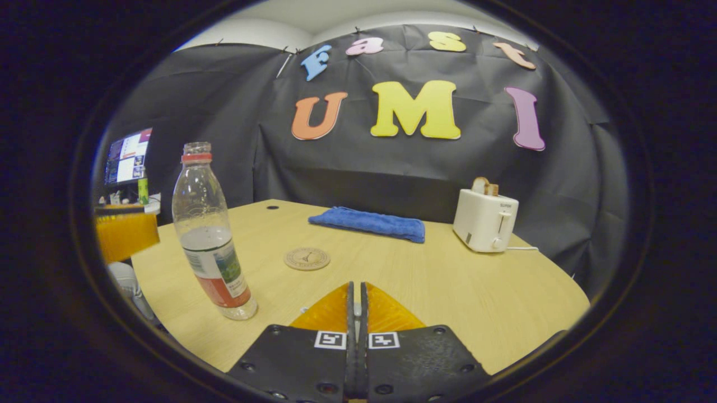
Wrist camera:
Q1. If I'm looking through this camera, how far away is the point at [406, 98]?
A1. 61.0 cm.

Q2. In this image, which is closer: the point at [418, 267] or the point at [377, 102]?
A2. The point at [418, 267].

Q3. Looking at this photo, what's the depth of the point at [433, 212]?
A3. 64.1 cm.

Q4. Depth reading at the point at [409, 170]?
A4. 64.8 cm.

Q5. What is the distance between the camera and the point at [348, 272]?
A5. 30.2 cm.

Q6. does the point at [301, 80] sit further than 200 cm away from the lens
Answer yes or no.
A6. No.

Q7. Give me the direct distance from the point at [409, 170] to the point at [406, 98].
A7. 36.6 cm.

